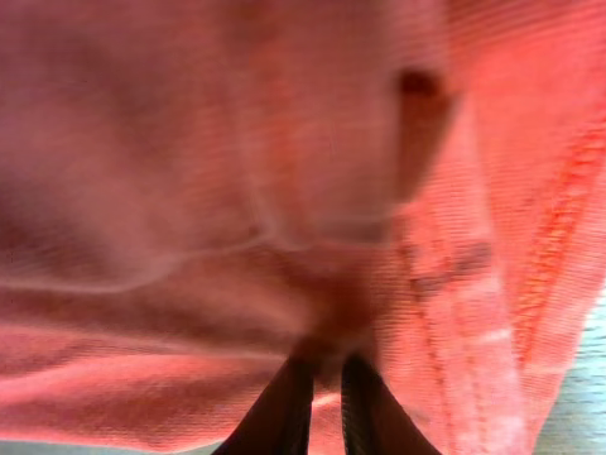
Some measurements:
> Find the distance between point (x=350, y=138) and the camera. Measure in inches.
2.6 in
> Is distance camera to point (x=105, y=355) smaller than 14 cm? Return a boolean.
True
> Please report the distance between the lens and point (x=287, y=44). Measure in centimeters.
6.1 cm
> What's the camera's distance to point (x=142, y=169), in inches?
3.1 in
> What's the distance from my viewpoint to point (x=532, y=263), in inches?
2.8 in
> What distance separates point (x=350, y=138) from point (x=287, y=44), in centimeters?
1.7 cm
